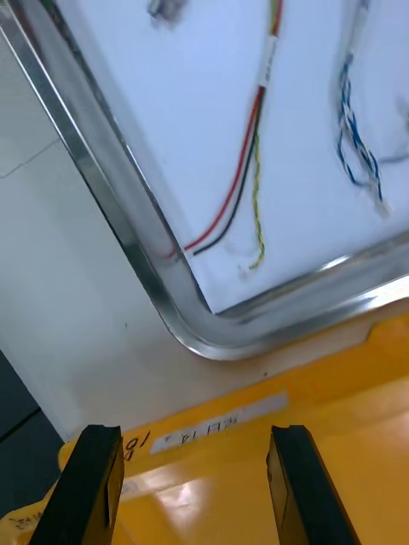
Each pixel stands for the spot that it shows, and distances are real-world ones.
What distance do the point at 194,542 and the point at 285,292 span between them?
0.23 m

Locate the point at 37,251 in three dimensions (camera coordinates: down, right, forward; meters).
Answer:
(-0.014, -0.108, 0.226)

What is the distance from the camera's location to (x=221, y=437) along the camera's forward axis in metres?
0.17

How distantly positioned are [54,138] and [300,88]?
14.4 centimetres

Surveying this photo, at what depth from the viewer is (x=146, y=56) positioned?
0.18 metres

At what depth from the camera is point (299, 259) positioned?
0.20 meters

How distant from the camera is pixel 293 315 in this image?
7.18 inches

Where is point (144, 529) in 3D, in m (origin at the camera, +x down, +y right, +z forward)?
(0.213, -0.044, 0.275)

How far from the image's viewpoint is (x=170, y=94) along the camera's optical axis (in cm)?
18.4

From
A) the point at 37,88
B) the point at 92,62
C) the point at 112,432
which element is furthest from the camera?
the point at 92,62

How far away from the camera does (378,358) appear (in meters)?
0.18

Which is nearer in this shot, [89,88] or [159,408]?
[89,88]

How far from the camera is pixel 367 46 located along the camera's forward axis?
165 mm

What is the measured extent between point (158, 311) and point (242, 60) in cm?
14.1

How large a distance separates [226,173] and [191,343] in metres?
0.10

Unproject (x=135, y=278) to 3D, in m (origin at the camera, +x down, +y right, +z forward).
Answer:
(0.004, -0.041, 0.220)

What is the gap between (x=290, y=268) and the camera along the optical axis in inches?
7.83

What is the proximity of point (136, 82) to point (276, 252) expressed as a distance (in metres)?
0.12

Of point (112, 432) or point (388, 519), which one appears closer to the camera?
point (112, 432)

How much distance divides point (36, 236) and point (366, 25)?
0.22m

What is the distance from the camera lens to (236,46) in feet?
0.57

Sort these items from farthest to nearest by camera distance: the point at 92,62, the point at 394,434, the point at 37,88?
the point at 394,434 > the point at 92,62 > the point at 37,88

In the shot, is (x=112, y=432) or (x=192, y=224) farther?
(x=192, y=224)
